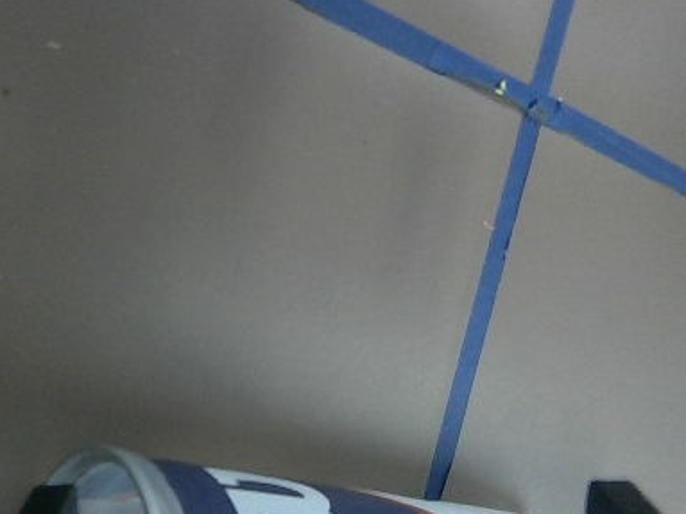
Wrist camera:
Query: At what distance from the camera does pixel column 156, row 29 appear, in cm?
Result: ~20.3 centimeters
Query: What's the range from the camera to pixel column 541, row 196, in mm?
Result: ~299 millimeters
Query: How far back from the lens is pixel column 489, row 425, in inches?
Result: ~11.7 inches
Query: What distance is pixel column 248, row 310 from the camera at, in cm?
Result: ~22.9 centimeters
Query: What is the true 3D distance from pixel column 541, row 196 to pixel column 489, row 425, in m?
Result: ~0.082 meters
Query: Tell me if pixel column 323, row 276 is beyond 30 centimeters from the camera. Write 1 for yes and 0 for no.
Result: 0
